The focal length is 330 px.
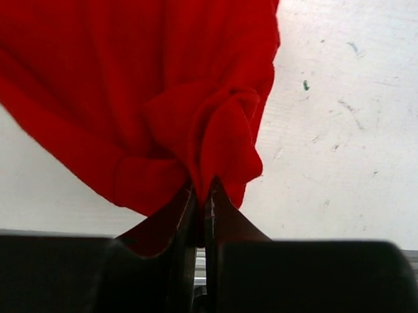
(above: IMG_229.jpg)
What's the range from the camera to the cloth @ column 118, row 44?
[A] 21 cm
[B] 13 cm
A
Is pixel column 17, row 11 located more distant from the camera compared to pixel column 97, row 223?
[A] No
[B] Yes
A
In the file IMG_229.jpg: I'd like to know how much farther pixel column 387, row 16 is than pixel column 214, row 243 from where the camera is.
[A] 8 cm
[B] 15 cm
B
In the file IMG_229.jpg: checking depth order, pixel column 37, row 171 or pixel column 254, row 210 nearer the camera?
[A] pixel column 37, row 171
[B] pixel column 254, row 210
A
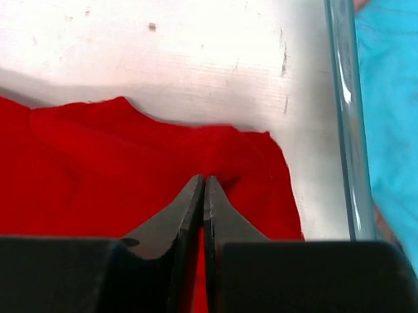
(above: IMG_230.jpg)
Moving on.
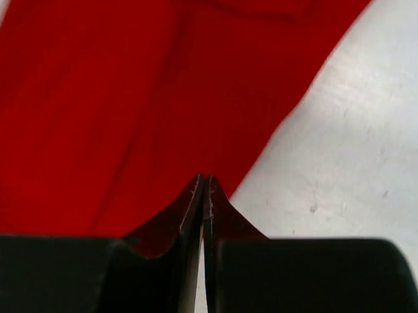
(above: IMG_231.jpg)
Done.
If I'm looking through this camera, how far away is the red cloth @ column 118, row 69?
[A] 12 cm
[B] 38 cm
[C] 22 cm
C
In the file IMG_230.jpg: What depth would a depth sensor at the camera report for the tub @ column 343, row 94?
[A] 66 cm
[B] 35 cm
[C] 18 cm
C
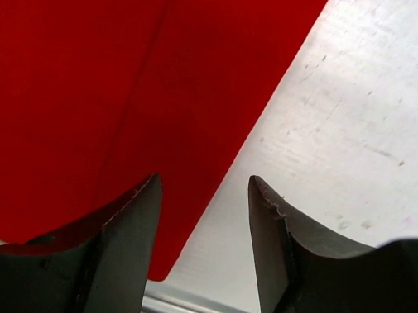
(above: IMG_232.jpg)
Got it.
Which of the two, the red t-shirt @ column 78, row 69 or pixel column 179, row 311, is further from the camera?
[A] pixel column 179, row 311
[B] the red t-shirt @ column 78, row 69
A
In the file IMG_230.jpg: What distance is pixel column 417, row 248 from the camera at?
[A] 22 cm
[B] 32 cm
A
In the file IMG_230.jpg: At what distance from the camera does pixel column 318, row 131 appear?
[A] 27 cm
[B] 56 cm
A
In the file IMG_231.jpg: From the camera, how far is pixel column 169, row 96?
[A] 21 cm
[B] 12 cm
A
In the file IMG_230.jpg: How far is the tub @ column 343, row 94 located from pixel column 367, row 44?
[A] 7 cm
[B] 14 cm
A
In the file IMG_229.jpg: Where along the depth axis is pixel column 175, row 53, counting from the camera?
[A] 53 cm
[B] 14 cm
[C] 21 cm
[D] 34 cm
C
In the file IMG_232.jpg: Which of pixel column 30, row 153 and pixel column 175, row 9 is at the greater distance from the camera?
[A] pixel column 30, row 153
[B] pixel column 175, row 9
A
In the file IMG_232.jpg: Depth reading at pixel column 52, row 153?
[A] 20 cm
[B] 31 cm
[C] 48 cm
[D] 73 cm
A
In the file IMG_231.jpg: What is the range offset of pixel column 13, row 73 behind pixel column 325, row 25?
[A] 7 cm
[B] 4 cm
B
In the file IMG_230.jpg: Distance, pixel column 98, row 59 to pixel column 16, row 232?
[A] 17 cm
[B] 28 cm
A
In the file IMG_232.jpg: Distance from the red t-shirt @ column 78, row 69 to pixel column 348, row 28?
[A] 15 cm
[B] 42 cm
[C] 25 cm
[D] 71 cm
A
